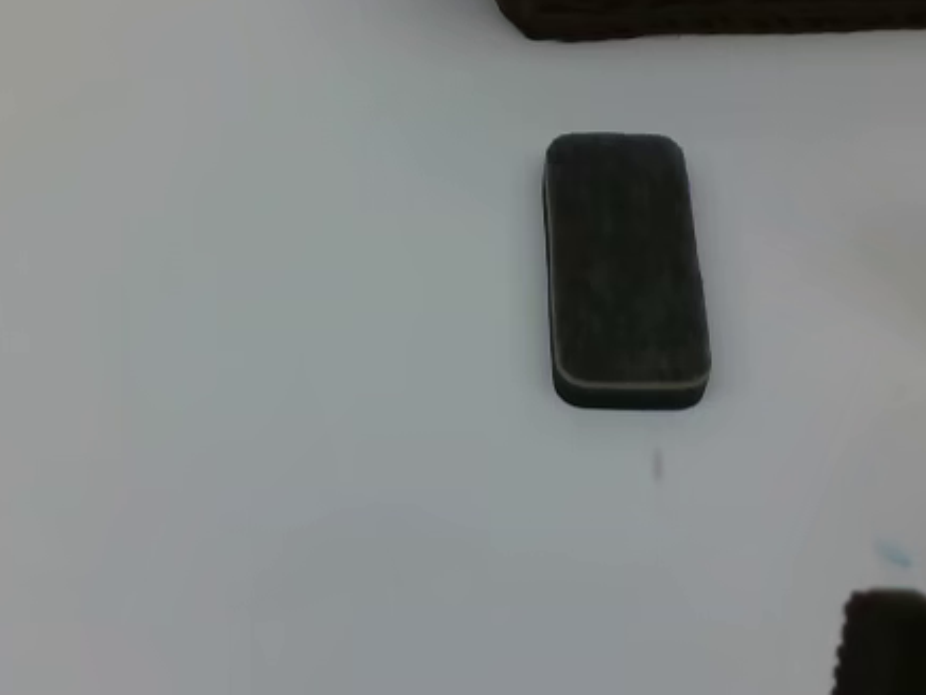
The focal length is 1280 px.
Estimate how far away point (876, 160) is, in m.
0.483
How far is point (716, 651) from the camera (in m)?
0.378
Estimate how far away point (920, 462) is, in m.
0.411
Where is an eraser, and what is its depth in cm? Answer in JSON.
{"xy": [627, 266], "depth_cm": 43.9}
